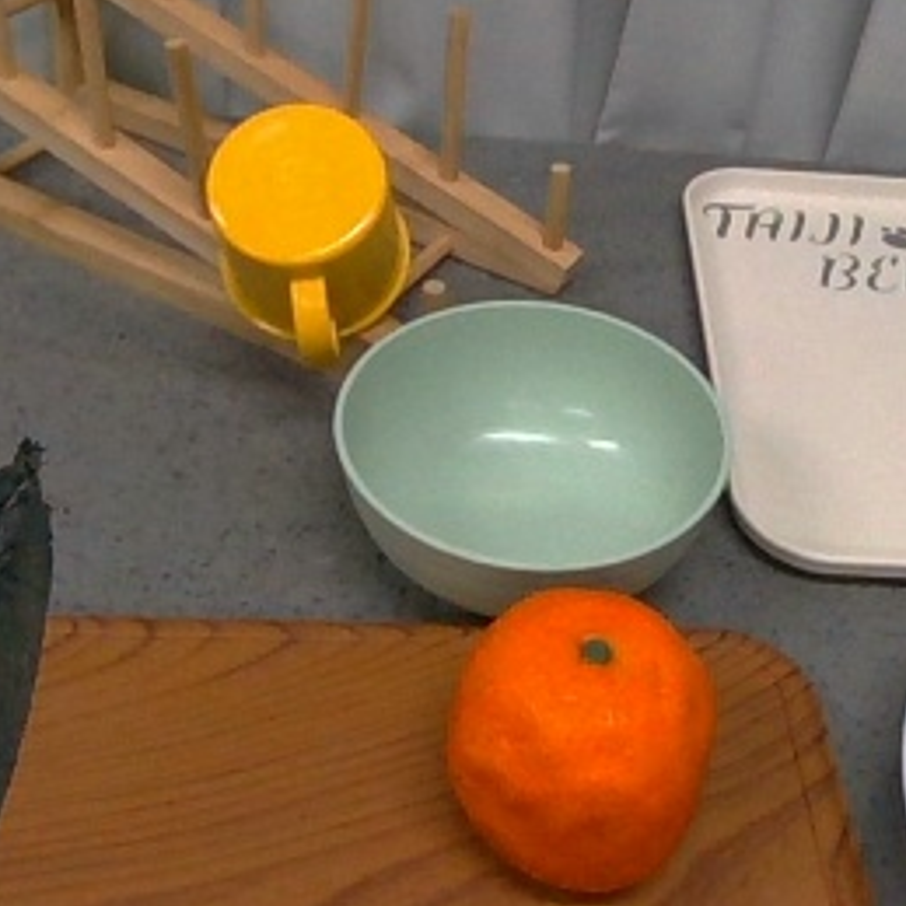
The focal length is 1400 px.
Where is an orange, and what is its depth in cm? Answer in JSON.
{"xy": [582, 722], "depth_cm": 35.4}
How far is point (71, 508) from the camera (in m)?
0.514
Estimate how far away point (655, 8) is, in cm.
71.2
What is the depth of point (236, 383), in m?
0.579
